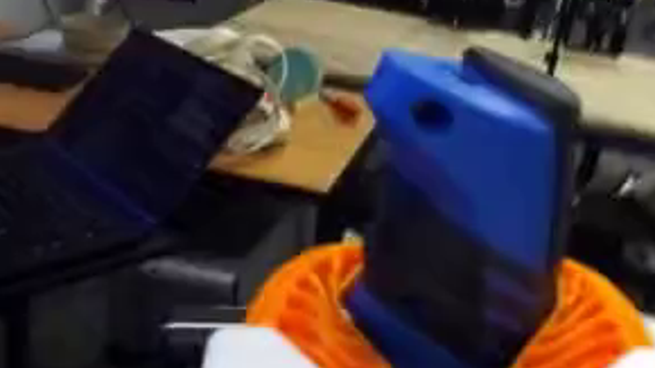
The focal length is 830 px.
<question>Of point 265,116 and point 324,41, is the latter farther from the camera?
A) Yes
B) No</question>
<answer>A</answer>
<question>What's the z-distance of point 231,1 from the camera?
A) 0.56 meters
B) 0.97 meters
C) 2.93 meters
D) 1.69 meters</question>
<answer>C</answer>
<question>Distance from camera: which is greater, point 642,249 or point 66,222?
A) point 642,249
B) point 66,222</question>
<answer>A</answer>
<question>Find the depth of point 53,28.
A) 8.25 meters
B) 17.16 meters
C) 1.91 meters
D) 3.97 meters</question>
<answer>C</answer>
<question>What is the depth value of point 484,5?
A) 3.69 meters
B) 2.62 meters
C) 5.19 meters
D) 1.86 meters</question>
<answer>B</answer>
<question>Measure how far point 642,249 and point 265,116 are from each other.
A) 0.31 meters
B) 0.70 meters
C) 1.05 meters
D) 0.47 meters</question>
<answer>C</answer>
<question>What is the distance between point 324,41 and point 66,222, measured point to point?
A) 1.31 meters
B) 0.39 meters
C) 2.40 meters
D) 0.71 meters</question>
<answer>A</answer>
